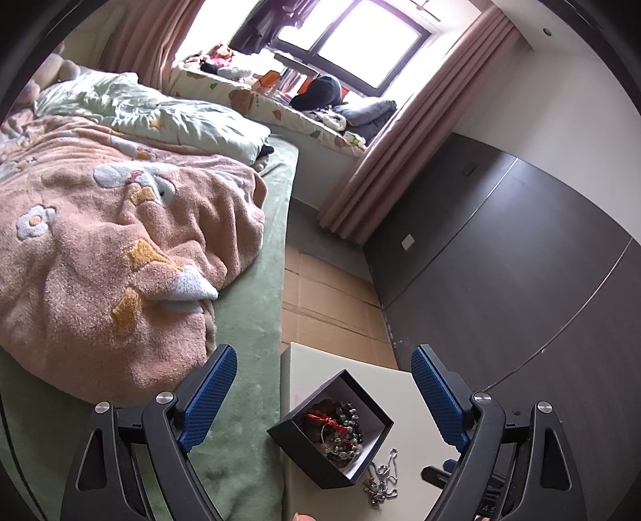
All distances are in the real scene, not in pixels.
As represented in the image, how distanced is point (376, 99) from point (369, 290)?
59.48 inches

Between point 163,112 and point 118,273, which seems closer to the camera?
point 118,273

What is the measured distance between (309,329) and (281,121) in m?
1.289

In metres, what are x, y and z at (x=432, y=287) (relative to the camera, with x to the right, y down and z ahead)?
(0.560, 0.043, 1.171)

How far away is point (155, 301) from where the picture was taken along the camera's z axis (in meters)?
0.202

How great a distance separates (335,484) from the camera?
0.651 feet

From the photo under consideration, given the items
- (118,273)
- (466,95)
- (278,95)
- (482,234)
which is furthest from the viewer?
(278,95)

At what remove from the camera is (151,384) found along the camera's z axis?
0.546 feet

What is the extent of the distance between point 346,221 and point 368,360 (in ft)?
3.296

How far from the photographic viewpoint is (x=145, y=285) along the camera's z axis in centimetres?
18.3

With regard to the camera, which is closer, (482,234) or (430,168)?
(482,234)

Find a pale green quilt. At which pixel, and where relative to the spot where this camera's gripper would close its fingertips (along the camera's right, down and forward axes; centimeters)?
[160,115], offset (-49.3, -53.3, 37.5)

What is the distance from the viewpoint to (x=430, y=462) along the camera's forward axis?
0.315 m

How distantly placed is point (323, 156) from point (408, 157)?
579 millimetres

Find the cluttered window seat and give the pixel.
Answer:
(289,103)

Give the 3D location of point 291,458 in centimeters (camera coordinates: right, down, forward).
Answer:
(-3.6, 20.8, 23.0)

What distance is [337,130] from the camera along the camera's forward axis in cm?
152.0

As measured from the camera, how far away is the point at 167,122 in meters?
0.506

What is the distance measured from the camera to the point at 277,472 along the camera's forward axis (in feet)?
0.701

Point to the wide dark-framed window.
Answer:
[360,35]
